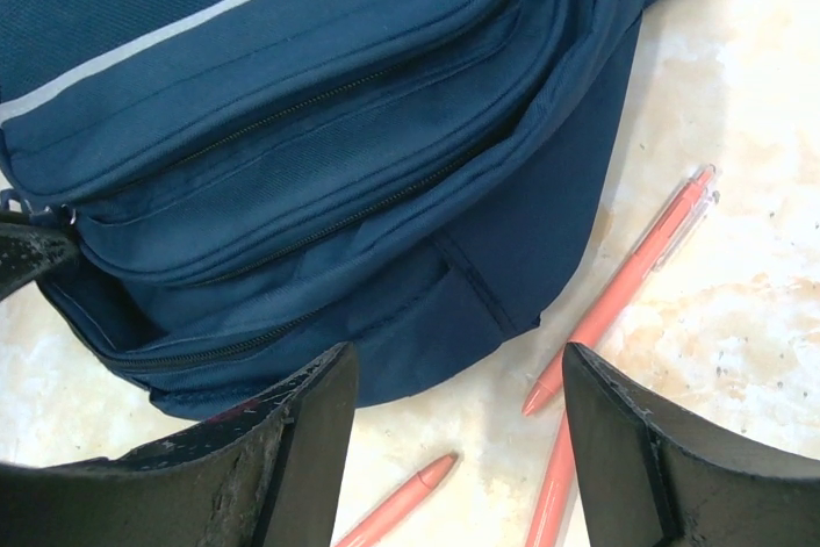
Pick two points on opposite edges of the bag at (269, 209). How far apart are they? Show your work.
True size: about 25.2 cm
Endpoints: (23, 209), (596, 209)
Size in the image = 596 - 23 = 573 px
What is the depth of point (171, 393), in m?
0.207
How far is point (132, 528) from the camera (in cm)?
5.2
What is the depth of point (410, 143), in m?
0.172
